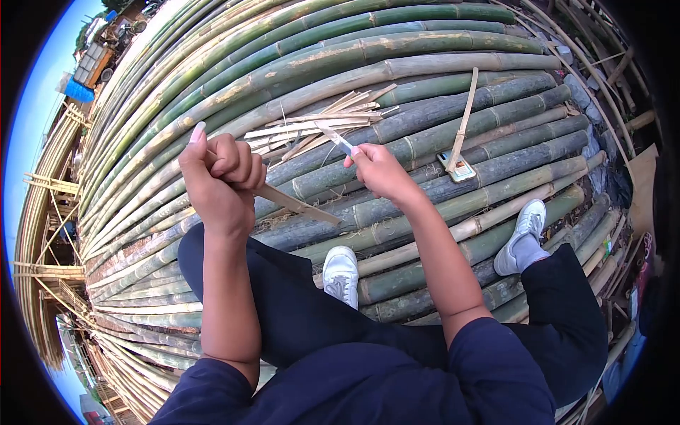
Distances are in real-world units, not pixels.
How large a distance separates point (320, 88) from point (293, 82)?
0.167 m

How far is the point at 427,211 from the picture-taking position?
0.293m

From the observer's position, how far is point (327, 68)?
725mm

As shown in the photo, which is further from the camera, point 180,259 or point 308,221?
point 308,221

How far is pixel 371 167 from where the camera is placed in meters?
0.304

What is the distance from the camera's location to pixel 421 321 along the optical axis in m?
0.532

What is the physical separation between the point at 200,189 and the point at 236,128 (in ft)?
2.716

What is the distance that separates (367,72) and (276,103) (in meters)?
0.374

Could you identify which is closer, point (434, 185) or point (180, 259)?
point (180, 259)

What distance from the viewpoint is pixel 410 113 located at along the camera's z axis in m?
0.623

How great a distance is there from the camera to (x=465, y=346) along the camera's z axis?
21.7 centimetres

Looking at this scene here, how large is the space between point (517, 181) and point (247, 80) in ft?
3.382

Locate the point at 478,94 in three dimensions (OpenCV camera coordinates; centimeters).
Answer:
(49.0, -38.9, 56.4)

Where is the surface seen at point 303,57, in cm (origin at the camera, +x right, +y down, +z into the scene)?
(-12.9, -55.4, 66.4)

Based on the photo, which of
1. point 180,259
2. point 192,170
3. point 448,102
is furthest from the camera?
point 448,102

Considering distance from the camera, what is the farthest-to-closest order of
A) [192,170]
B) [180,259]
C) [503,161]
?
[503,161] → [180,259] → [192,170]

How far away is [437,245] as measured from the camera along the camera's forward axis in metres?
0.297

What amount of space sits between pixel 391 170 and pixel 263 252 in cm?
27.0

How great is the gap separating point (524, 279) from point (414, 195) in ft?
1.319

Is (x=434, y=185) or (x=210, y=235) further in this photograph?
(x=434, y=185)

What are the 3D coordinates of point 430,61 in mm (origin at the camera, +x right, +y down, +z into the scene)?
(343, -535, 617)

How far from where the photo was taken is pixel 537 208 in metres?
0.465

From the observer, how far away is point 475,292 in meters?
0.295
